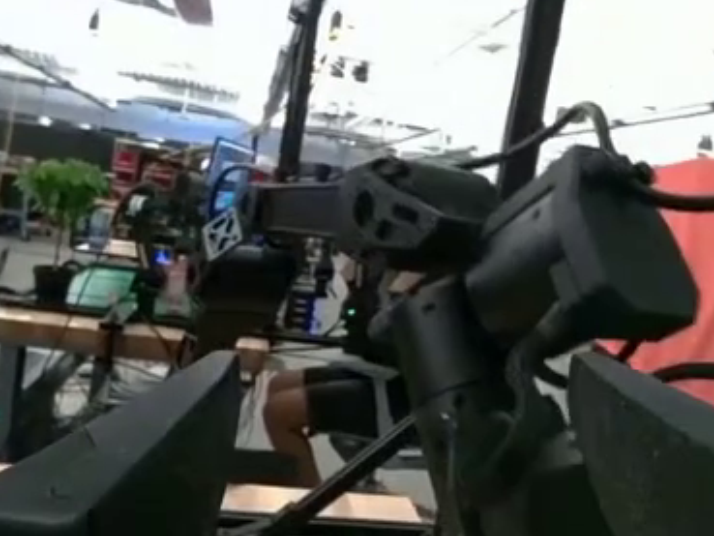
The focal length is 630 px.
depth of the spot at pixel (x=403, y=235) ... 0.295 m.
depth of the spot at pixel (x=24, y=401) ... 1.783 m.
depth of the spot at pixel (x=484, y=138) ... 5.496 m.
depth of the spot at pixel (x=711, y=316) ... 2.783 m.
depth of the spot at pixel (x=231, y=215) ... 0.513 m.
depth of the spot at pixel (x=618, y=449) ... 0.088 m.
